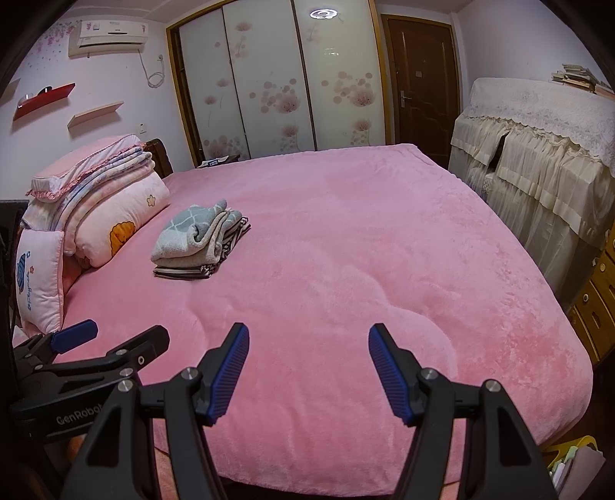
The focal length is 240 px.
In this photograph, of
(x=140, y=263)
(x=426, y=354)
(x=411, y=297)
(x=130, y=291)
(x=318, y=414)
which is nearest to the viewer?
(x=318, y=414)

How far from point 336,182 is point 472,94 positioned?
5.576 feet

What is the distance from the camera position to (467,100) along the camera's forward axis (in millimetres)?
1821

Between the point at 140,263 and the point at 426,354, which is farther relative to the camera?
the point at 140,263

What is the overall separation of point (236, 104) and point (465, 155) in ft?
7.151

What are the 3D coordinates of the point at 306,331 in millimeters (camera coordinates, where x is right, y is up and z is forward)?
(-4, -114, 390)

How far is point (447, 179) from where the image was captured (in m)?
0.824

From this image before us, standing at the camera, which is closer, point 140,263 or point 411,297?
point 411,297

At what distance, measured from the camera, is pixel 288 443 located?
0.806 feet

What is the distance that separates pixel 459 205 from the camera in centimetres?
64.3

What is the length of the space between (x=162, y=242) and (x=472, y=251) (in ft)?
2.664

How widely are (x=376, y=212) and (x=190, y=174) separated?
1.596m

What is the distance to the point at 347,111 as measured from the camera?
1.872m

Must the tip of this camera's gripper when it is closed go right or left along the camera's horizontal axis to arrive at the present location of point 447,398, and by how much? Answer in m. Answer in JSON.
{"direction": "right", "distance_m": 0.045}

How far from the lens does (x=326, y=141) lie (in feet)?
6.878

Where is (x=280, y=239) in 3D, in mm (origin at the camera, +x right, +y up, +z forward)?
(-77, 68, 641)

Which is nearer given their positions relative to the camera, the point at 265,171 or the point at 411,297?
the point at 411,297

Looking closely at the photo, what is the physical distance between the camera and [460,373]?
282 millimetres

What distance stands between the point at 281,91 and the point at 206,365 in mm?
2430

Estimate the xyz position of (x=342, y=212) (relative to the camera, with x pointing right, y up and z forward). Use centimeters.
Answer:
(10.5, 16.4, 71.9)

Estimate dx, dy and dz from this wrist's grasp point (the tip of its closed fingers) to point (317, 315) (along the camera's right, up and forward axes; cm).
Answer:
(1.5, -5.4, 28.5)

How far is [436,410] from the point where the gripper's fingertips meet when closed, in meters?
0.084

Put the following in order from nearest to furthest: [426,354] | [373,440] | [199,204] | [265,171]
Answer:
[373,440] → [426,354] → [199,204] → [265,171]

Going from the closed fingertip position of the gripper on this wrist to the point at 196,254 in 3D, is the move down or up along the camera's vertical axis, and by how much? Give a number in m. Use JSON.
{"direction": "up", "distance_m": 0.062}

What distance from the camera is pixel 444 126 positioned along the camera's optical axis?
223.5 centimetres

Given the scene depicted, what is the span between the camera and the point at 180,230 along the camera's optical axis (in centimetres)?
58.5

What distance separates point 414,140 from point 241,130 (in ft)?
6.809
